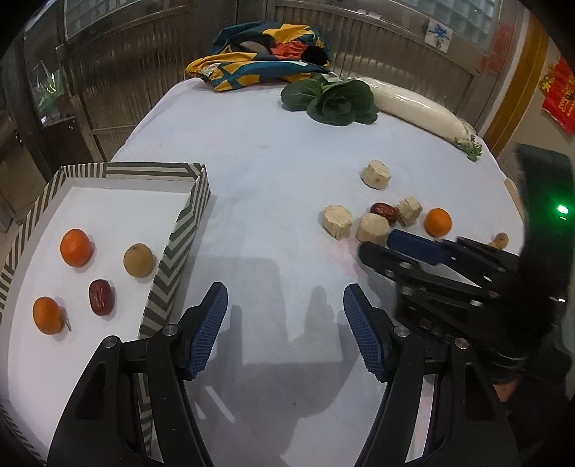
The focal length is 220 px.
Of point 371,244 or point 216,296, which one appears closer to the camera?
point 216,296

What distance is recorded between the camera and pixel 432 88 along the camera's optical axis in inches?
17.31

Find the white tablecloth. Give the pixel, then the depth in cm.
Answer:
(270, 172), 22.6 cm

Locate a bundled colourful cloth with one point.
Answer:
(262, 54)

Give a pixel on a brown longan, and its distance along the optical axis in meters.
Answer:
(139, 259), 0.134 meters

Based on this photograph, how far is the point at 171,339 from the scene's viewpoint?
0.069m

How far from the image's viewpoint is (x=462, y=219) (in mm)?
227

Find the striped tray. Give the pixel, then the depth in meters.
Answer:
(187, 216), 0.150 meters

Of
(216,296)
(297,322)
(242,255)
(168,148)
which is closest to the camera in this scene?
(216,296)

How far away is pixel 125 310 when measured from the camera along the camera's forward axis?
130 mm

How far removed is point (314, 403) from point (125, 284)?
0.539 ft

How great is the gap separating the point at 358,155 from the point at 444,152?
9.11 inches

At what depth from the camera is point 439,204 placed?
234 mm

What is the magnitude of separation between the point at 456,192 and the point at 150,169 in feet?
1.305

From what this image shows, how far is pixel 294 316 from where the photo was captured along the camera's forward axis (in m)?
0.148

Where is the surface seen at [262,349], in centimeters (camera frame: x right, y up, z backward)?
(-1.4, -7.6, -13.3)

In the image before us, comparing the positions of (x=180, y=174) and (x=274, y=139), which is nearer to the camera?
(x=180, y=174)

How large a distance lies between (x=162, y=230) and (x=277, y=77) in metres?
0.391

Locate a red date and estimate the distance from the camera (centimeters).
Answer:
(101,297), 11.6 centimeters

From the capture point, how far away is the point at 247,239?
0.587ft

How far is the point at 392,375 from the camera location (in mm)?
61

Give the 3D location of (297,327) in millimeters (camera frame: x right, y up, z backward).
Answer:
(9, -64, -143)

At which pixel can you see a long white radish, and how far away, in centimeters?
(421,110), 32.9 centimeters
